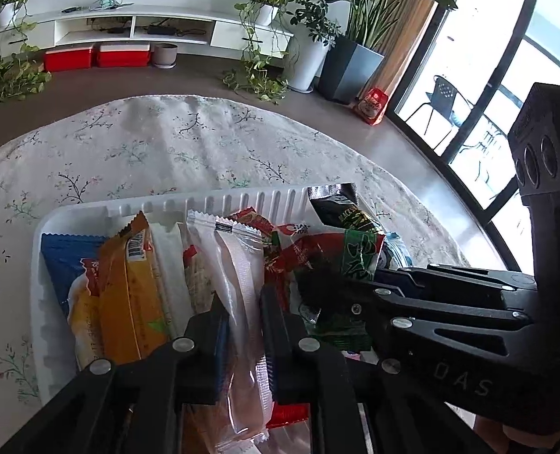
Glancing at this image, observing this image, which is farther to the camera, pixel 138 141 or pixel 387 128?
pixel 387 128

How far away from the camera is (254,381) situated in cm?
9.4

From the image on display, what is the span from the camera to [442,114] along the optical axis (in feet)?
6.758

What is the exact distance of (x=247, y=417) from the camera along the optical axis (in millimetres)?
86

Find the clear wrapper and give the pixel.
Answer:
[242, 294]

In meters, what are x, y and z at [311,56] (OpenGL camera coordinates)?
(0.258, 1.205, -1.648)

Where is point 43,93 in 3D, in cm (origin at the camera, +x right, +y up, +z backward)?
(-126.6, 75.2, -91.2)

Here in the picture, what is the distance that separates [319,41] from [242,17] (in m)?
0.549

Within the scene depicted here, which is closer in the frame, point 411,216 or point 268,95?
point 411,216

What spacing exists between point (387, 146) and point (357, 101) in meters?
0.508

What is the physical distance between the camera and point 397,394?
57 mm

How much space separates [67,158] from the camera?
194 millimetres

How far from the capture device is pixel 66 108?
0.909 meters

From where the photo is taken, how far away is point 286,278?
0.142m

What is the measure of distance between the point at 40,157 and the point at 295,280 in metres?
0.262

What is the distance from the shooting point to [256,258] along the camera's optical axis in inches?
5.10

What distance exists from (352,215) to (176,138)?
0.203 meters

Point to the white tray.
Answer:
(87,215)

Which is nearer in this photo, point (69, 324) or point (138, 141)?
point (69, 324)
